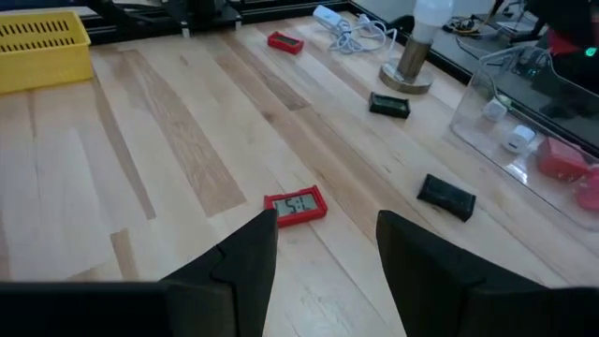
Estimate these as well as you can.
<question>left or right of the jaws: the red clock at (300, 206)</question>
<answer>left</answer>
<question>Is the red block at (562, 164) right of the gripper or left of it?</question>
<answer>right</answer>
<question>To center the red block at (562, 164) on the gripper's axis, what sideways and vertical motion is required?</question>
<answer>right: 336 mm, down: 77 mm</answer>
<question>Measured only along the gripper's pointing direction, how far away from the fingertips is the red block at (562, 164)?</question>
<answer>281 mm</answer>
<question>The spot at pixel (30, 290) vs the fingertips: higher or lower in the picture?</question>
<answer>lower</answer>
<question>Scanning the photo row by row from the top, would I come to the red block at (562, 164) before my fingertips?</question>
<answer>yes</answer>
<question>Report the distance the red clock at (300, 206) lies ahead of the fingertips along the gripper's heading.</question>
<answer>192 mm</answer>
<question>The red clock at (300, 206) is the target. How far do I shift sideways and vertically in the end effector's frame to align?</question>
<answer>left: 10 mm, down: 93 mm</answer>
